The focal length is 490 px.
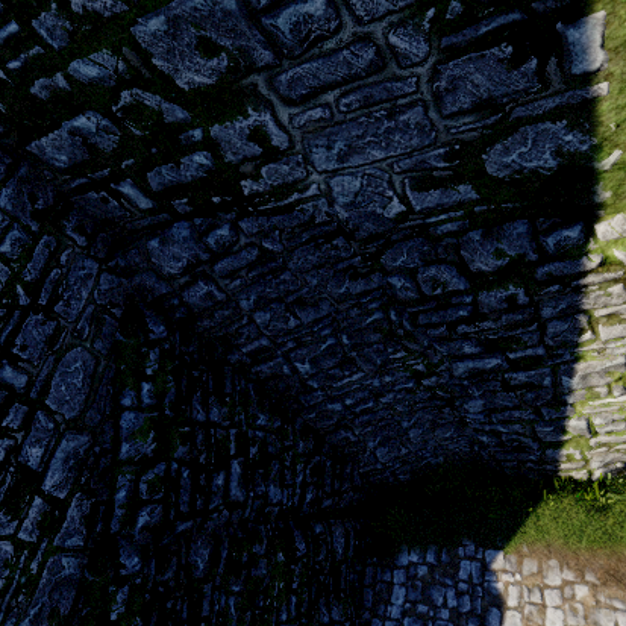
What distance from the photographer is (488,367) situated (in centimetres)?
696

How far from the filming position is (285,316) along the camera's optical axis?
283 inches

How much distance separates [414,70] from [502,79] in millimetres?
737

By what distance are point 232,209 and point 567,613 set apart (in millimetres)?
8207

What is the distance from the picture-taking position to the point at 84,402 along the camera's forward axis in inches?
249

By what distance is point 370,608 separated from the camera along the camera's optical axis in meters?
9.00

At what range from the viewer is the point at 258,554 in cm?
758

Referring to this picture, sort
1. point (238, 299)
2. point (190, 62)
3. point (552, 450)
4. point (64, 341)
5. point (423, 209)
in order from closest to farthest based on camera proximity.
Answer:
point (190, 62) → point (423, 209) → point (64, 341) → point (238, 299) → point (552, 450)

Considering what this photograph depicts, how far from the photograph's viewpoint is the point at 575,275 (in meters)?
5.50

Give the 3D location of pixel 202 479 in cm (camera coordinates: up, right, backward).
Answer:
(-243, -158, -696)

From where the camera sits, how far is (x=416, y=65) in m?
4.18

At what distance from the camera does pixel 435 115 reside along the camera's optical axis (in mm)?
4515

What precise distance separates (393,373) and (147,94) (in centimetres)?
507

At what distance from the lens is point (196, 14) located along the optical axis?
4.23 meters

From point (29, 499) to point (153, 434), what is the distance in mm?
1532

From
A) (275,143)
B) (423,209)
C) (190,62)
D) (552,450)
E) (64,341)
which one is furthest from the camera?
(552,450)

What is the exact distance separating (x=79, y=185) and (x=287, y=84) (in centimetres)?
322

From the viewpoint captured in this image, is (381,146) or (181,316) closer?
(381,146)

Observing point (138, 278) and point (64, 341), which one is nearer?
point (64, 341)

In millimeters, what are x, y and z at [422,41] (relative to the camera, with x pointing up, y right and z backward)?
(2162, 889, -4005)

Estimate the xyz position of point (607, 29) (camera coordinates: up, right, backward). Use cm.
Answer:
(210, 220, -364)

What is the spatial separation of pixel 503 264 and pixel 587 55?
230 centimetres

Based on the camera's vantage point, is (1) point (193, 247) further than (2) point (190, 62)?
Yes
